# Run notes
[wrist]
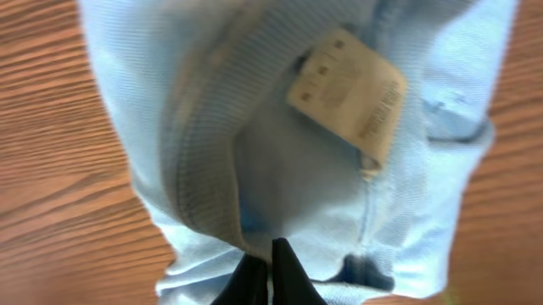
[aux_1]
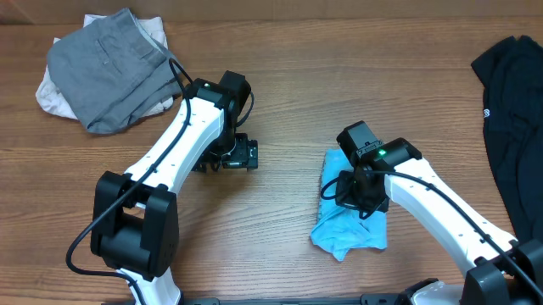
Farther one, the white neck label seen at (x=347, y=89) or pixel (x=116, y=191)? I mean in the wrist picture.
pixel (x=116, y=191)
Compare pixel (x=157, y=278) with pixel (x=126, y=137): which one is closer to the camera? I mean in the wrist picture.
pixel (x=126, y=137)
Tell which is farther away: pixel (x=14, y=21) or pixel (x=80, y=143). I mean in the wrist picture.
pixel (x=80, y=143)
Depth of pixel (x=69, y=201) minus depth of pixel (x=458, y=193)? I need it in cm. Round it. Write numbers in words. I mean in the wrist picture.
four centimetres
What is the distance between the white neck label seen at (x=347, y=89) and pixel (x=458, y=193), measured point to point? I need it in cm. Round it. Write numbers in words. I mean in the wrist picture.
nine centimetres
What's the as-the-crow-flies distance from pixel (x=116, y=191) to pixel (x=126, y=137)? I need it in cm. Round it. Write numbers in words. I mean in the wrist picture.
five centimetres
